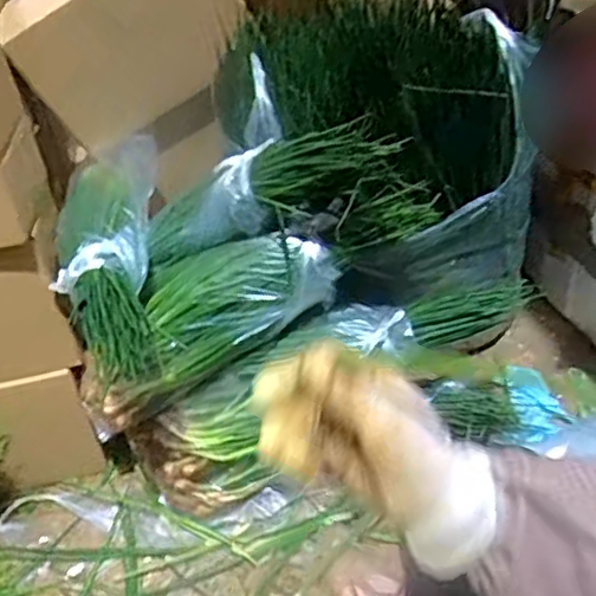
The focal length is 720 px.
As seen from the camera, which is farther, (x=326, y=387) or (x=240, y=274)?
(x=240, y=274)

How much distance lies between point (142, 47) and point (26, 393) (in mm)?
555

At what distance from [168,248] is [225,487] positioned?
1.144ft

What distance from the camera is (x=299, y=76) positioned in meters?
0.98

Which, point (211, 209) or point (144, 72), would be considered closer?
point (211, 209)

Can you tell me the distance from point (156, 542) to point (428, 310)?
0.52 meters

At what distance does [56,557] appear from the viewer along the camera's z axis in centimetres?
104.5

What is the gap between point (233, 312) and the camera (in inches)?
37.92

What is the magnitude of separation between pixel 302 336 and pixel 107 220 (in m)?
0.31

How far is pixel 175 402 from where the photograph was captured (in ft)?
3.35

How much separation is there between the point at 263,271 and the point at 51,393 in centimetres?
38.9

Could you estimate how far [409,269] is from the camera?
1.06 m

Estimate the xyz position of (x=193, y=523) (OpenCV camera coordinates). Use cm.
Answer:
(-15.2, 32.8, 104.1)

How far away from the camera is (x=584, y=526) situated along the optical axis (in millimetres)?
380

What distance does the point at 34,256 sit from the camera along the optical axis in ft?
3.03

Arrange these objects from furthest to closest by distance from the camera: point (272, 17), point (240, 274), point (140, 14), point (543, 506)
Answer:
point (272, 17) → point (140, 14) → point (240, 274) → point (543, 506)

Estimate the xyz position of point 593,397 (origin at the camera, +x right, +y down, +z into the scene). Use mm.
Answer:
(472, 160, 1178)

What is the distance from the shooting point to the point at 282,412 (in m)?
0.38

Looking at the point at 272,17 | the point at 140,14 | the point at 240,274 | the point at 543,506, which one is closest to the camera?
the point at 543,506

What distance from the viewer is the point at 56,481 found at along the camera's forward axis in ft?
3.74

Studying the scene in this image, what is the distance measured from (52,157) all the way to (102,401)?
1.958 feet

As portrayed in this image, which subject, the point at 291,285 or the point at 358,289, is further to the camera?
the point at 358,289

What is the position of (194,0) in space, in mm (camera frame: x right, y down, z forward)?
(-146, -418, 1012)
